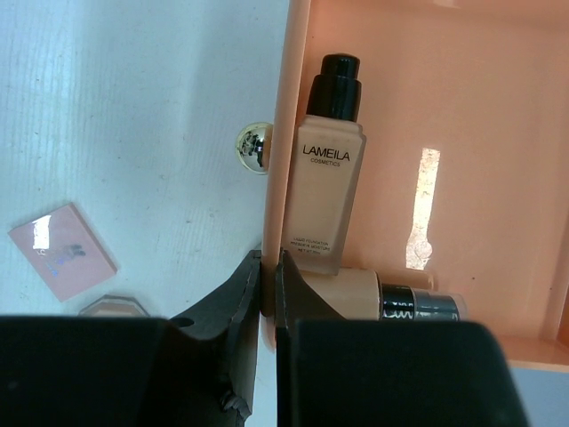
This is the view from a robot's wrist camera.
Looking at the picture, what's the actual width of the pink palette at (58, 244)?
Around 5.5 cm.
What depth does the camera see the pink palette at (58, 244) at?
Around 29.4 cm.
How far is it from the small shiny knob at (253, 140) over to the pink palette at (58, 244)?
Around 23.9 cm.
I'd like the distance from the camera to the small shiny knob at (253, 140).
Around 14.8 cm.
